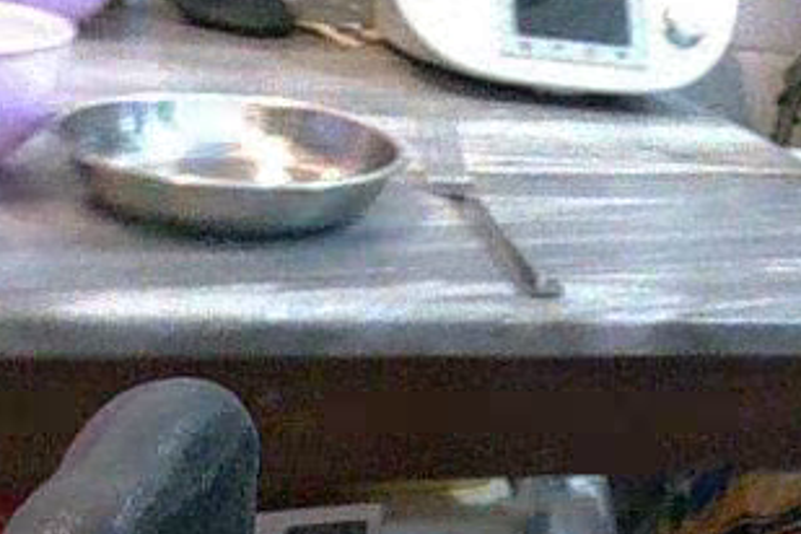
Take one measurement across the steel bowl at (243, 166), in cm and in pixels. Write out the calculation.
Real span ~ 13.9 cm
Endpoints: (71, 149), (386, 181)
Span in pixels = sqrt((386 - 71)**2 + (181 - 149)**2) = 317 px
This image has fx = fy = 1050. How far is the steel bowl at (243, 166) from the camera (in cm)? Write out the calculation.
Distance from the camera = focal length * real span / span in pixels = 1050 * 13.9 / 317 = 46.0 cm
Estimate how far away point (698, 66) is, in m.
0.78
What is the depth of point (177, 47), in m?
0.78
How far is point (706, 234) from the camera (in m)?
0.53
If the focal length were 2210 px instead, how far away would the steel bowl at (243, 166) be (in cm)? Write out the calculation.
Distance from the camera = focal length * real span / span in pixels = 2210 * 13.9 / 317 = 96.9 cm
